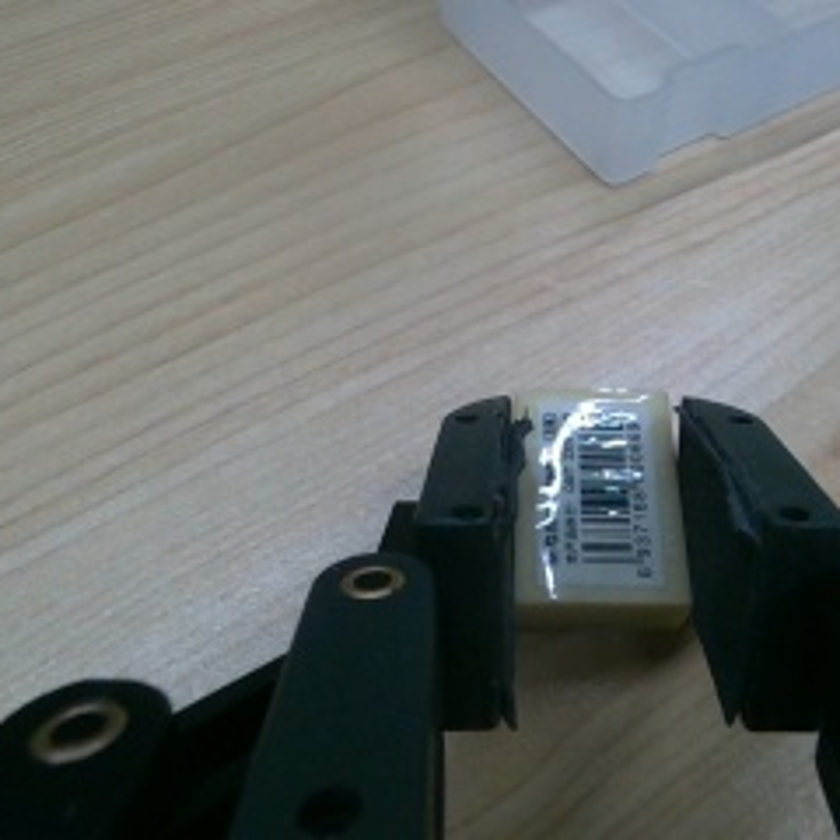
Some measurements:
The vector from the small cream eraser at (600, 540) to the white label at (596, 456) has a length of 12 mm.
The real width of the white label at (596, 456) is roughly 13 mm.
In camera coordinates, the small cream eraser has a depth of 90 mm.
